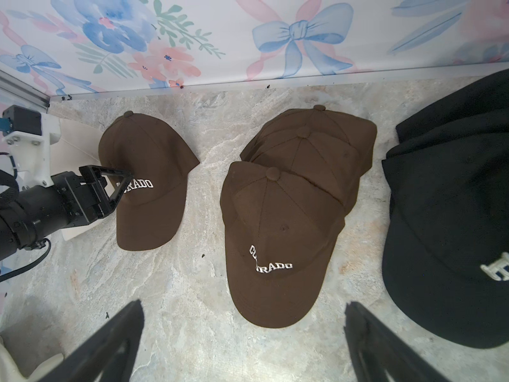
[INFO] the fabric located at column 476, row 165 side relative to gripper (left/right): right
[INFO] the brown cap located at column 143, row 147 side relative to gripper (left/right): left
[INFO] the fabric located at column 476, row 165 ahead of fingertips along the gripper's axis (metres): 0.16
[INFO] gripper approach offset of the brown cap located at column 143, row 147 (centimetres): 29
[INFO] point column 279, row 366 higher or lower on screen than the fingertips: lower
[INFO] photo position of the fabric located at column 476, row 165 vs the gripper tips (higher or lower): higher
